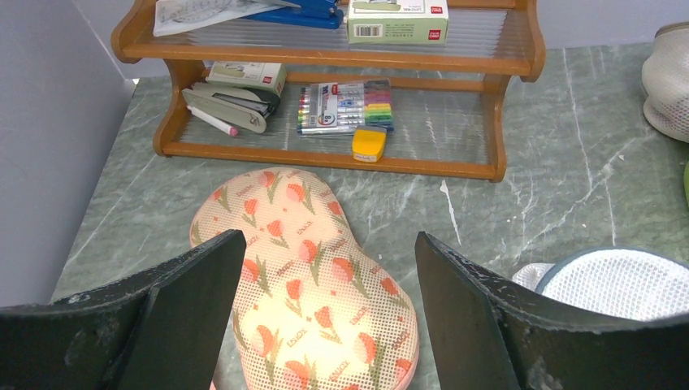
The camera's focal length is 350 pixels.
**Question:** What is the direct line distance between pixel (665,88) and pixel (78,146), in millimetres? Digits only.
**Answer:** 848

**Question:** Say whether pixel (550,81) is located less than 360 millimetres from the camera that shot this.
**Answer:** no

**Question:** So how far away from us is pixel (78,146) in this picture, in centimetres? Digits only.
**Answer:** 51.8

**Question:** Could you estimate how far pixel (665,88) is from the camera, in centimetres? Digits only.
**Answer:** 48.2

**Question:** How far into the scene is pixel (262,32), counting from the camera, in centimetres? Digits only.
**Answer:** 43.6

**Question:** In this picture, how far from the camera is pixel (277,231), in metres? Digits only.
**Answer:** 0.411

